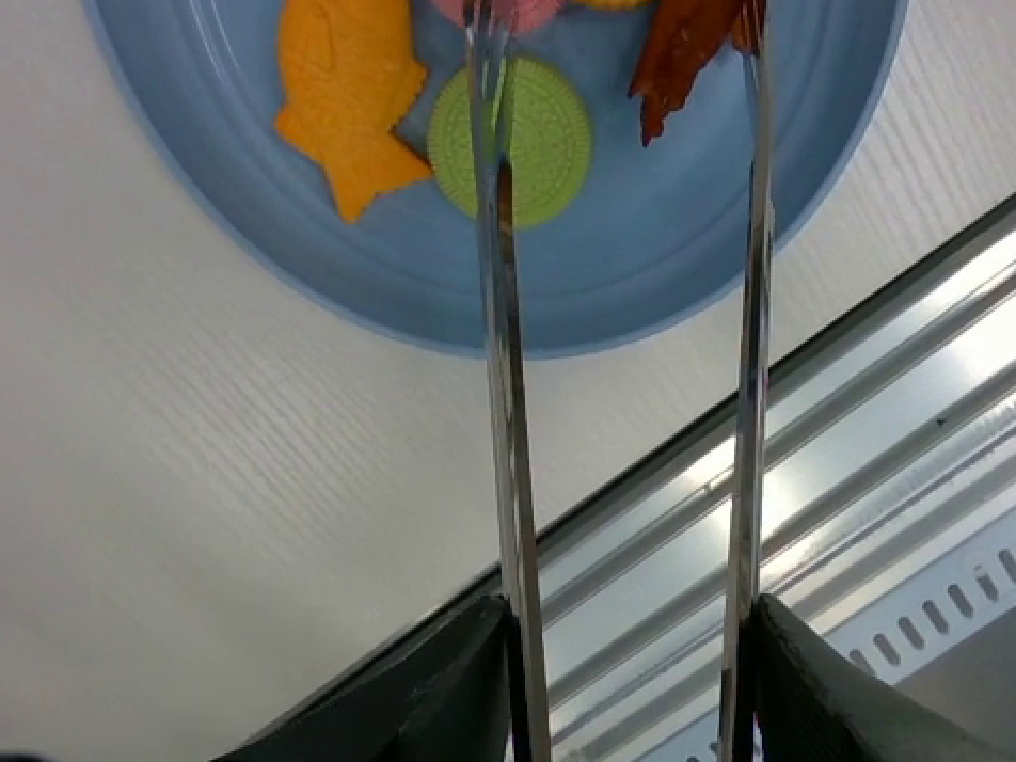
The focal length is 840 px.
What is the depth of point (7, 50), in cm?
21.4
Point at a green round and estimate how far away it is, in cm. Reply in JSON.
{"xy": [551, 127], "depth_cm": 22.4}
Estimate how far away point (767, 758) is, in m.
0.13
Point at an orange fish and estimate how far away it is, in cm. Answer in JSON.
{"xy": [351, 69], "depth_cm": 20.8}
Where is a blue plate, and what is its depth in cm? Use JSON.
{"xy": [645, 248], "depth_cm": 24.5}
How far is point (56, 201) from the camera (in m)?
0.23
